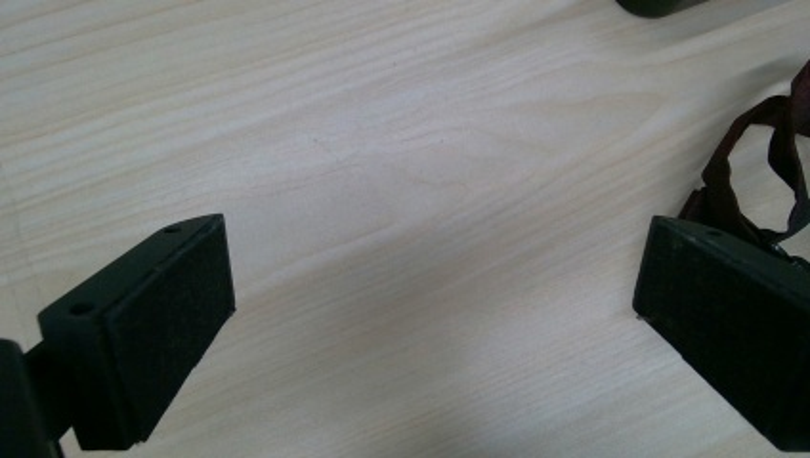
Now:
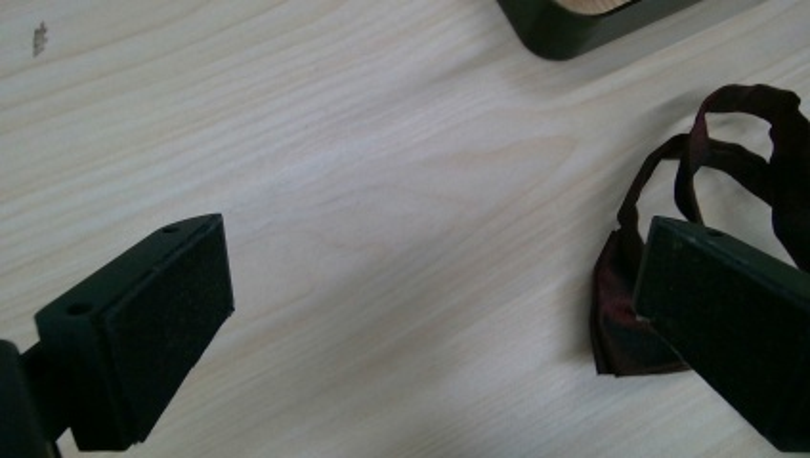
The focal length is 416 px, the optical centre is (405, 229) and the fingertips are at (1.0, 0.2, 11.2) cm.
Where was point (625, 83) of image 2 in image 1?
[717, 44]
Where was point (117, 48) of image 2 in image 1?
out of view
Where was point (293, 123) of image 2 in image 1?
[380, 59]
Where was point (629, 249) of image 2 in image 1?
[718, 204]
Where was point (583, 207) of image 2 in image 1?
[666, 164]
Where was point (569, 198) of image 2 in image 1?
[653, 154]
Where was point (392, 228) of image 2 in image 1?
[474, 169]
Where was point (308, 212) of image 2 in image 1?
[392, 147]
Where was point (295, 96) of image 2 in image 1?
[383, 34]
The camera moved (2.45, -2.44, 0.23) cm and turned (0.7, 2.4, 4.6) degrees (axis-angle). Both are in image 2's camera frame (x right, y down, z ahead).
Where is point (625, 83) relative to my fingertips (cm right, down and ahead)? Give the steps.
Same point in image 1: (717, 44)
Lens distortion: small
With the camera's turn undone = (717, 44) rotated by (-0.7, -2.4, -4.6) degrees = (674, 32)
Disparity in y = 32 - 83 = -51 px
Pixels from centre = 32 - 229 = -197 px
Depth = (focal length * move down - pixels from centre * move ahead) / disparity = (416 * (-2.44) - (-197) * 0.23) / (-51) = (-1015.04 - (-45.31)) / (-51) = -969.73 / (-51) = 19.0 cm
Right of the camera = (x - centre x) * depth / focal length = (625 - 405) * 19.0 / 416 = 10.0 cm
Down from the camera = (y - centre y) * depth / focal length = (83 - 229) * 19.0 / 416 = -6.7 cm
From the fingertips = (right, down, depth) - fingertips = (10.0, -6.7, 19.0) - (1.0, 0.2, 11.2) = (9.0, -6.9, 7.8) cm
Between the fingers? no
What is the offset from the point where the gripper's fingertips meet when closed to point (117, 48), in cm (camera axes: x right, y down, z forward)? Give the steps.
Same point in image 1: out of view, so can't triangulate
Depth by eye: about 18.0 cm
Right of the camera: about -12.6 cm
Down from the camera: about -7.9 cm
From the fingertips = (right, down, depth) - fingertips = (-12.6, -7.9, 18.0) - (1.0, 0.2, 11.2) = (-13.6, -8.1, 6.8) cm
Between the fingers? no
